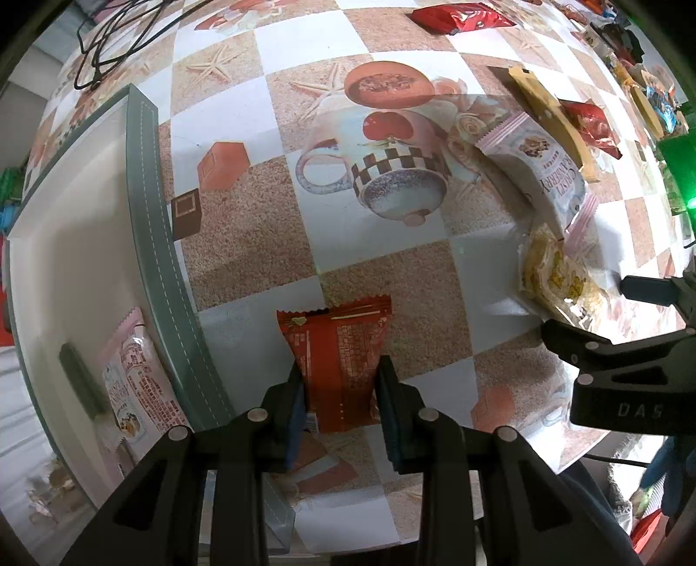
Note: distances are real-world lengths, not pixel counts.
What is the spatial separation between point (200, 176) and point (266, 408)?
11.5 centimetres

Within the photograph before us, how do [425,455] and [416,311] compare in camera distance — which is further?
[416,311]

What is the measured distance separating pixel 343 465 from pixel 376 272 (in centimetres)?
10.1

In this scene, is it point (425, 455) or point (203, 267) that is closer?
point (425, 455)

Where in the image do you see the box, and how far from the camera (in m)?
(147,244), 0.106 m

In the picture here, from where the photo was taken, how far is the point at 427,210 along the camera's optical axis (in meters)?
0.115

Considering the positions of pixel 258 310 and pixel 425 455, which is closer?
pixel 425 455

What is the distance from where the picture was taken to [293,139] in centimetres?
11.4

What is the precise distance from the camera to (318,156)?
114mm

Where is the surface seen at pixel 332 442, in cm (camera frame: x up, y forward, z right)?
(-7.4, 12.2, -0.5)

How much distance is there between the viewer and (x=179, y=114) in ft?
0.366

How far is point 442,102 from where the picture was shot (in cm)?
11.2

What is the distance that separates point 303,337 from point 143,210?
10.8 cm

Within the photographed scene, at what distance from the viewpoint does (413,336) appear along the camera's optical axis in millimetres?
119

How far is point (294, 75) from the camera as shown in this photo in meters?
0.111

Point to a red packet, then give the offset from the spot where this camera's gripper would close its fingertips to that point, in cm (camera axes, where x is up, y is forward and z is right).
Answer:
(336,348), offset (1.6, -3.5, -0.2)

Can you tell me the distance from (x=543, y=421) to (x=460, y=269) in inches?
4.62

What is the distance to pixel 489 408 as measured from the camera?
12.1 cm

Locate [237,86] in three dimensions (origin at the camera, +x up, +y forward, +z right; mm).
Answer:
(121, 111, -61)
